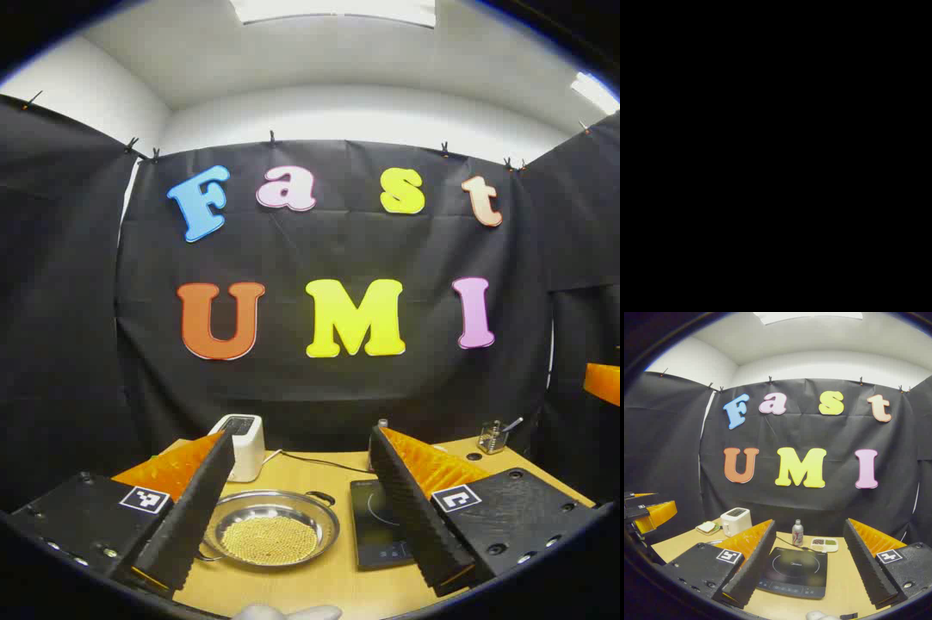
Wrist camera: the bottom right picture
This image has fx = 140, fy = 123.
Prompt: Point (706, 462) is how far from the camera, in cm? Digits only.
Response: 117.9

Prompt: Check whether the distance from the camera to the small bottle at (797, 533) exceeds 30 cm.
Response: Yes

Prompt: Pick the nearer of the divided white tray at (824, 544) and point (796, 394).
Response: divided white tray at (824, 544)

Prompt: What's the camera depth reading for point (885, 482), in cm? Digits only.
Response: 74.6

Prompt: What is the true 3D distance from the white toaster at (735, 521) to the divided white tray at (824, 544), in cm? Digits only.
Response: 53.9

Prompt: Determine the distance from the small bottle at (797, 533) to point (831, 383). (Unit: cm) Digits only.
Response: 137.5

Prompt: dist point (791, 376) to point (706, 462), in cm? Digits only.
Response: 125.2

